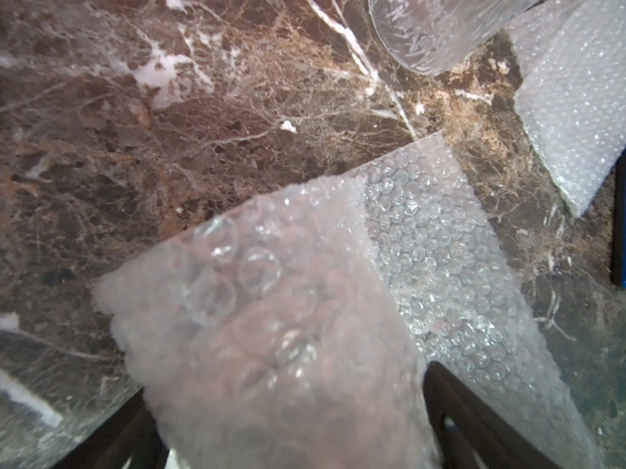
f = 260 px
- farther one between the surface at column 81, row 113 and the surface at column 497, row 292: The surface at column 497, row 292.
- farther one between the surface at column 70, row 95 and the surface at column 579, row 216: The surface at column 579, row 216.
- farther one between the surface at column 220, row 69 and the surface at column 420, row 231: The surface at column 420, row 231.
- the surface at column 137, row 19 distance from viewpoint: 11.5 cm.
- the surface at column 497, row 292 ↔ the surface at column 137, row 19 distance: 28.0 cm.
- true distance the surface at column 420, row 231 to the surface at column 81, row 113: 19.3 cm.
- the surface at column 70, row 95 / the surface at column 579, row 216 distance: 37.8 cm.
